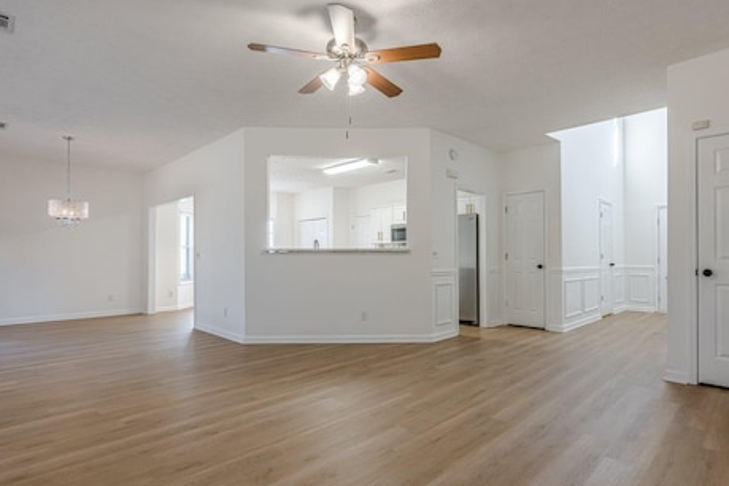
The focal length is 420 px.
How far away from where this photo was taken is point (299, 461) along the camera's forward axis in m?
2.25

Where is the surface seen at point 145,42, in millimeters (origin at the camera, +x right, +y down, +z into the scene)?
(-1621, -1495, 3289)

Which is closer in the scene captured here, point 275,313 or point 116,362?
point 116,362

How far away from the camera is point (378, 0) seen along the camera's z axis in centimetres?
267

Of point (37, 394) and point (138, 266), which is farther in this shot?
point (138, 266)

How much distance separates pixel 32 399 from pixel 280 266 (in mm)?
2616

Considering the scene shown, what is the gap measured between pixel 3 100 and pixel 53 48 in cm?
175

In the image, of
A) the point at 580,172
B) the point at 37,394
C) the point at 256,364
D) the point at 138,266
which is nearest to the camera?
the point at 37,394

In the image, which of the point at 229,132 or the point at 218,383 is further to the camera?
the point at 229,132

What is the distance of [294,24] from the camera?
2976 mm

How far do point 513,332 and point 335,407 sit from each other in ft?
11.9

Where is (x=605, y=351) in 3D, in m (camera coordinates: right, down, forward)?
(2.71, 1.22, 4.55)

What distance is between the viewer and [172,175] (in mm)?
7415

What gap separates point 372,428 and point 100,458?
1512mm

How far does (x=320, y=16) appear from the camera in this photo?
2871 mm

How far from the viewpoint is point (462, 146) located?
5.88 m

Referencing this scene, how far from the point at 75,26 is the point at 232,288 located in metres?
3.28

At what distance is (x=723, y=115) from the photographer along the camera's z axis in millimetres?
3219

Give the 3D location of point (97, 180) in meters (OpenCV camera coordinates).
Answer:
(-4.79, -1.12, 7.96)

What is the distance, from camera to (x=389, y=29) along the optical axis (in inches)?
118

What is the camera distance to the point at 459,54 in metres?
3.36

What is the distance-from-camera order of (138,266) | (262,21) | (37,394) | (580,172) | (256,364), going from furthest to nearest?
(138,266)
(580,172)
(256,364)
(37,394)
(262,21)

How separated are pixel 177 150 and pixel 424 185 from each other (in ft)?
12.6
